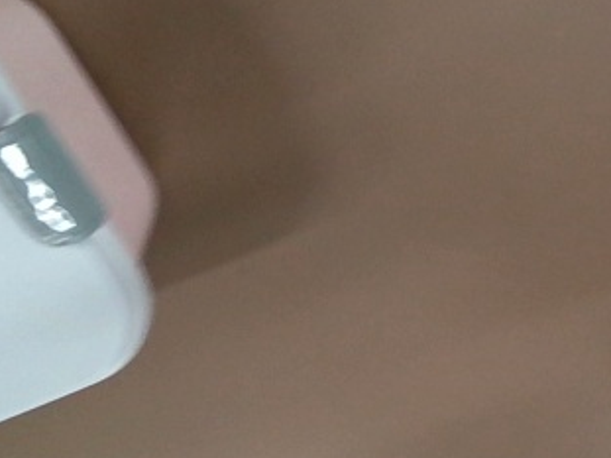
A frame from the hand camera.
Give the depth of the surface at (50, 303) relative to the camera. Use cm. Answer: About 41.9 centimeters from the camera.
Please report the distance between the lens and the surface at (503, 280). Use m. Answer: 0.578 meters or so.
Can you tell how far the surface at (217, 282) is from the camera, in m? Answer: Maybe 0.600 meters.
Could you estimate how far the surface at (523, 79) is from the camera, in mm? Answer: Around 499 millimeters.
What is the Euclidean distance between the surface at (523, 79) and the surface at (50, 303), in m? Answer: Approximately 0.322 meters.
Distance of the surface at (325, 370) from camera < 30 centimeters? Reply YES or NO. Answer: NO
